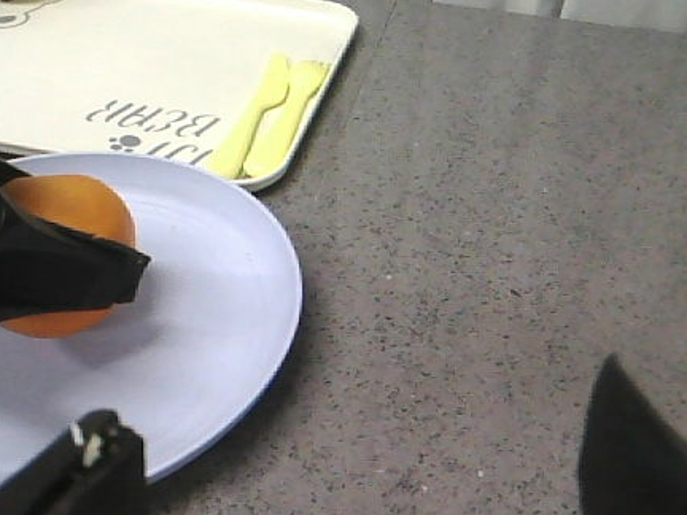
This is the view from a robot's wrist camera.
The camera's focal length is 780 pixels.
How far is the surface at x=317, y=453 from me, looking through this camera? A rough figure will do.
337mm
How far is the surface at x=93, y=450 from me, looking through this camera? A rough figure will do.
98mm
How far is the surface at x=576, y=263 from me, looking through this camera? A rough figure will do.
438mm
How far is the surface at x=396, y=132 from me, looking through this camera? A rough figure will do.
530mm
